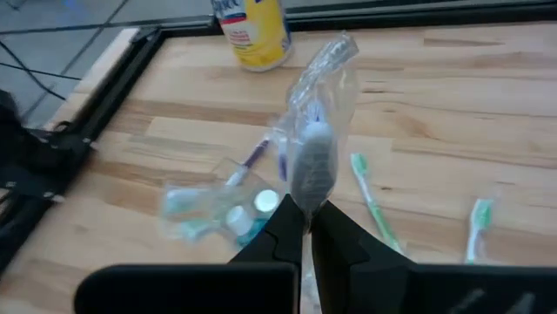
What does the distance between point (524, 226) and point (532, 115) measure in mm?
143

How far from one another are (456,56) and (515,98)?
0.333 ft

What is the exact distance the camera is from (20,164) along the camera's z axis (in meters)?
0.452

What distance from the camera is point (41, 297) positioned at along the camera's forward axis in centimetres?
39.0

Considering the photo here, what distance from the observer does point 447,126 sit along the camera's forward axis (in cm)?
36.0

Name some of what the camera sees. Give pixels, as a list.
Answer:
- clear wrapper (315,161)

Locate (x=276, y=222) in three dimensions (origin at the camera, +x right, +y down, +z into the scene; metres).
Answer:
(-0.001, 0.018, 0.080)

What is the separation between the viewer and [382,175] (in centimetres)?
34.9

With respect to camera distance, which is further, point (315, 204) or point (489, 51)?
point (489, 51)

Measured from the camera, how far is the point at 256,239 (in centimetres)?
7.1

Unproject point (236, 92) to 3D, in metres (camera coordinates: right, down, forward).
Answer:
(-0.076, -0.116, 0.500)

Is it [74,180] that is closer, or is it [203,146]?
[203,146]

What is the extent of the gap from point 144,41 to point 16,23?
4.325m

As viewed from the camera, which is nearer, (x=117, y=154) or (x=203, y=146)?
(x=203, y=146)

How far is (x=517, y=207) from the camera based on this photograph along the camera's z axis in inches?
11.47

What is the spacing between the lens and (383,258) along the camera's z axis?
0.202 ft

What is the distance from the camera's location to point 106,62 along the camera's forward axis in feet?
2.209

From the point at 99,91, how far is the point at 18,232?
29.7cm
